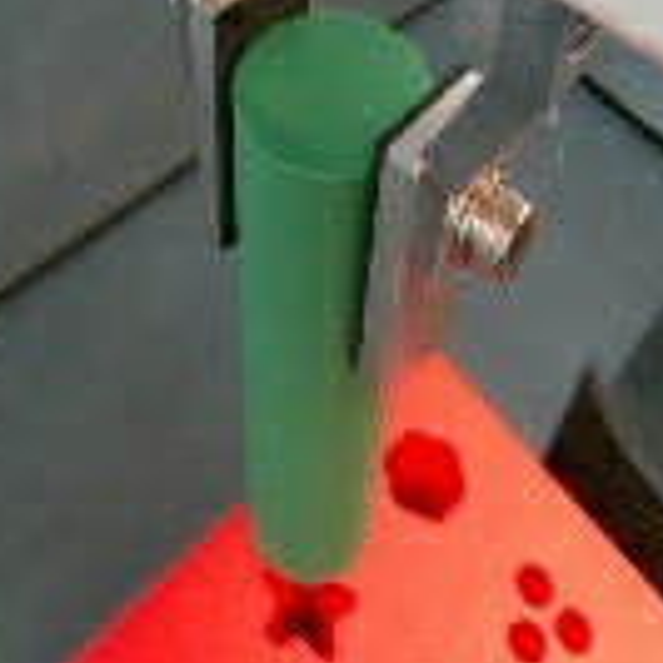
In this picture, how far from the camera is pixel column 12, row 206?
41.8 centimetres
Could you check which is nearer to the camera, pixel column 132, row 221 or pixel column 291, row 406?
pixel column 291, row 406
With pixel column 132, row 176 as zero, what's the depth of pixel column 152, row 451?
-7.3 centimetres
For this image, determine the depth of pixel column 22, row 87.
42.0 centimetres
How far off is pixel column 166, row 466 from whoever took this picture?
38.2 centimetres
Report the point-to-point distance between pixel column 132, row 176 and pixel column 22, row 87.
7.1 centimetres
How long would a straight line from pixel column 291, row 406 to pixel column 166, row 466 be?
24.8 centimetres
